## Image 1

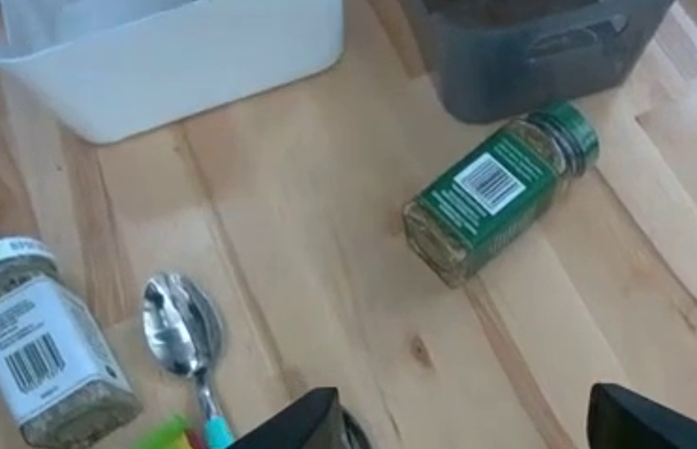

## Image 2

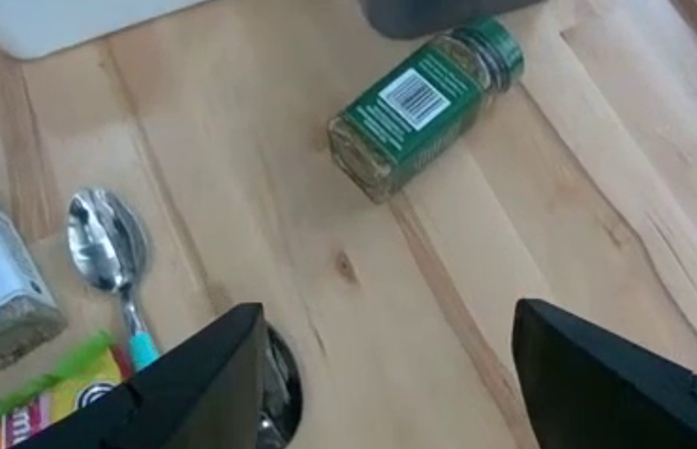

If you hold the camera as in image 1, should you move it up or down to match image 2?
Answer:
Down
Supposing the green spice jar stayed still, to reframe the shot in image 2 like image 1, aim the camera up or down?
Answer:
Up
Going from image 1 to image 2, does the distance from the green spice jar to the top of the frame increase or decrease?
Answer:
Decrease
